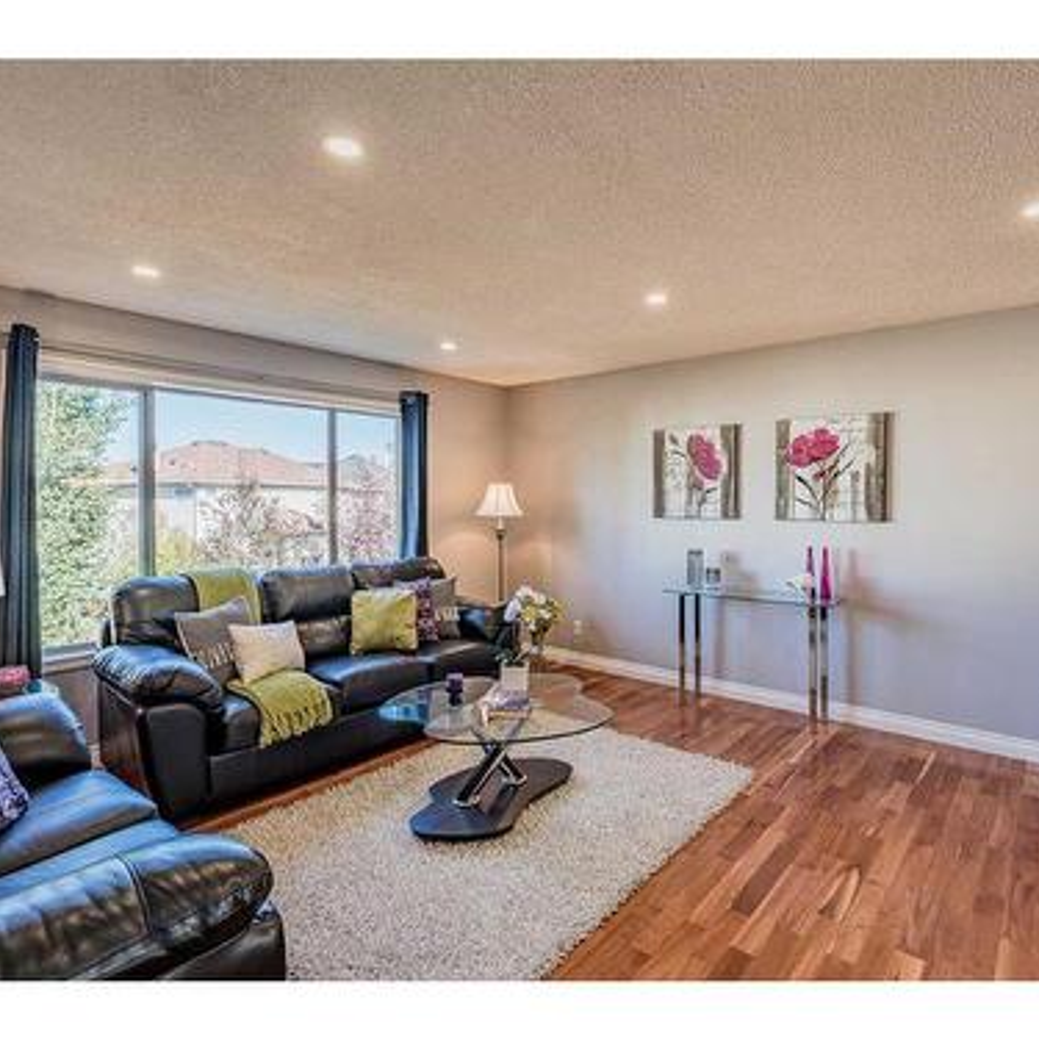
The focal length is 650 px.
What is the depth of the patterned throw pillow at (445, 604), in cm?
423.0
